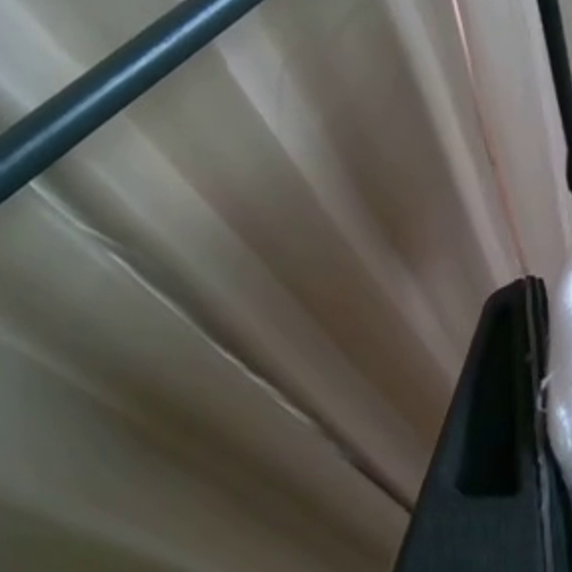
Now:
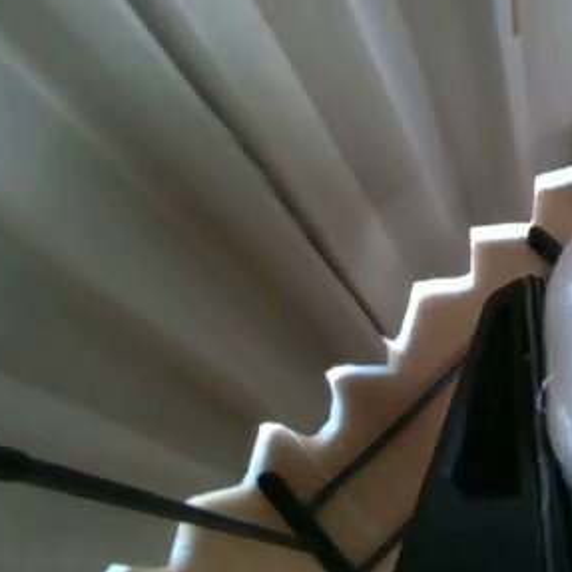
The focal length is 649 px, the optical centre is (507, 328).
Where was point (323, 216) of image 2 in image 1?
[363, 441]
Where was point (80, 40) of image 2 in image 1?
[146, 364]
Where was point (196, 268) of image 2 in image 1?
[255, 520]
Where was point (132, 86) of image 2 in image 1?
[189, 385]
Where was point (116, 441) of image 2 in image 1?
out of view
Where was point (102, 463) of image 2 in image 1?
out of view
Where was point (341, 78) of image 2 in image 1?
[362, 322]
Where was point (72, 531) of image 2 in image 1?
out of view
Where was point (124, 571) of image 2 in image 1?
out of view
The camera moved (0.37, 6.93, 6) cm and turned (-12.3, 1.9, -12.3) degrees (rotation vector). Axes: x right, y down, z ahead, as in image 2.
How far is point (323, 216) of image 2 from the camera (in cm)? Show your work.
Match in image 1: (363, 441)
Lens distortion: small
Corrected for the turn = (363, 441) rotated by (12.3, -1.9, 12.3) degrees = (336, 266)
Parallax in y = 266 − 216 = 50 px
Pixels from centre = 266 − 328 = -62 px
Depth = (focal length × move down − pixels from centre × move ahead) ÷ parallax = (649 × 6.93 − (-62) × 6) ÷ 50 = (4497.57 − (-372)) ÷ 50 = 4869.57 ÷ 50 = 97.4 cm
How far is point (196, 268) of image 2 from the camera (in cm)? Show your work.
Match in image 1: (255, 520)
Lens distortion: small
Corrected for the turn = (255, 520) rotated by (12.3, -1.9, 12.3) degrees = (218, 320)
Parallax in y = 320 − 268 = 52 px
Pixels from centre = 320 − 328 = -8 px
Depth = (focal length × move down − pixels from centre × move ahead) ÷ parallax = (649 × 6.93 − (-8) × 6) ÷ 52 = (4497.57 − (-48)) ÷ 52 = 4545.57 ÷ 52 = 87.4 cm
